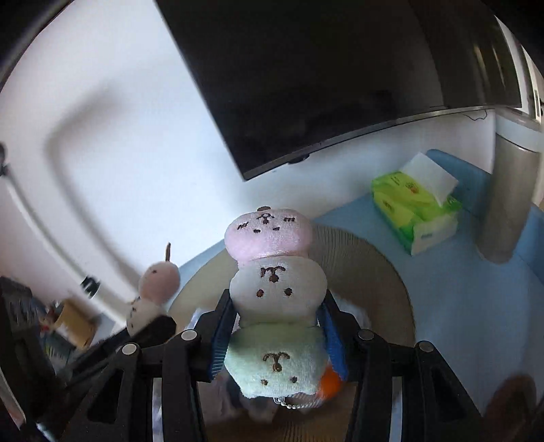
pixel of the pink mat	No pink mat visible.
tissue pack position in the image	415,211
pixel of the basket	374,272
